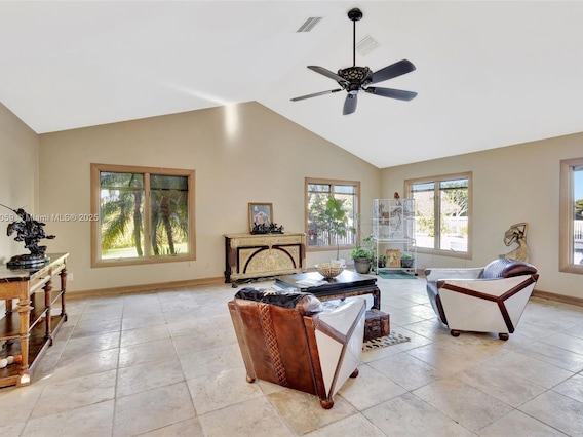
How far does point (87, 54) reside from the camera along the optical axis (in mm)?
2963

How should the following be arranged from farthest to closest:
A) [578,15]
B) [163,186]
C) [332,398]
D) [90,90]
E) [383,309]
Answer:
[163,186]
[383,309]
[90,90]
[578,15]
[332,398]

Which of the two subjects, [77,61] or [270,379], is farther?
[77,61]

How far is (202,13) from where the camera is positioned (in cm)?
281

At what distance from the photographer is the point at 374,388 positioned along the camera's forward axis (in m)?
2.44

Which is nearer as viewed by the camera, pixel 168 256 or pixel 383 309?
pixel 383 309

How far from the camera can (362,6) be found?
343 centimetres

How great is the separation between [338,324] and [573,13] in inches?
141

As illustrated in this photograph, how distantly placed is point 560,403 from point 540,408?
0.21 m

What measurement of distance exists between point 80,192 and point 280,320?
4.64 meters

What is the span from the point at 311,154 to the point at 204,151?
2472 mm

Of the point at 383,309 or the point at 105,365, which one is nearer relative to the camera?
the point at 105,365

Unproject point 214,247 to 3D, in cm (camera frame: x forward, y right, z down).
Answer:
(612, -152, 57)

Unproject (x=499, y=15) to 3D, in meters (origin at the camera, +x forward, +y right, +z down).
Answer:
(3.09, 2.09, -2.04)

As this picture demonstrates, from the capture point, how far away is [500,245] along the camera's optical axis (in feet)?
18.6

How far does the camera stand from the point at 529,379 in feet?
8.38

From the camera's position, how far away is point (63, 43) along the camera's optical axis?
2676 mm

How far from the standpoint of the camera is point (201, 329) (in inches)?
147

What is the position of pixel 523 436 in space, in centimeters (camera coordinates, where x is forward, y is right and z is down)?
(189, 143, 134)

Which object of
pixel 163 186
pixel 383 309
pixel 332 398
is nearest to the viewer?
pixel 332 398

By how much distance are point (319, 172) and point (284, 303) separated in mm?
5524

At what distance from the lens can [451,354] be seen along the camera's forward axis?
302cm

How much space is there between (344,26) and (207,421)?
14.2 ft
